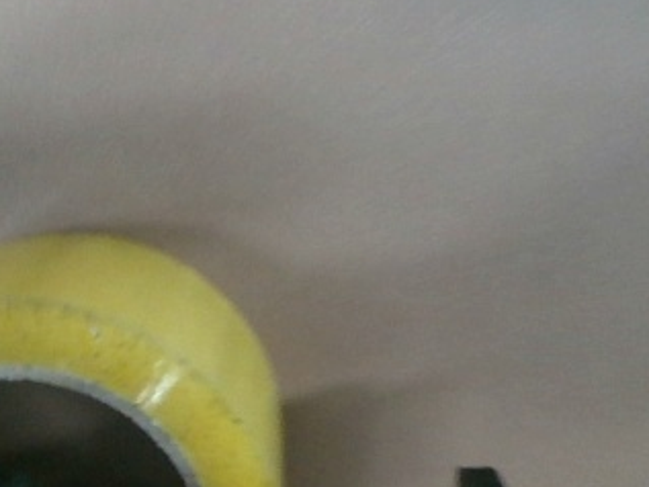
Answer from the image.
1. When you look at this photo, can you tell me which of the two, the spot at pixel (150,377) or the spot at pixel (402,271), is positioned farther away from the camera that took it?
The spot at pixel (402,271)
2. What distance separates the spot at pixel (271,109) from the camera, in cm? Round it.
About 19 cm
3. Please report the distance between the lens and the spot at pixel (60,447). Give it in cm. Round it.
About 20 cm
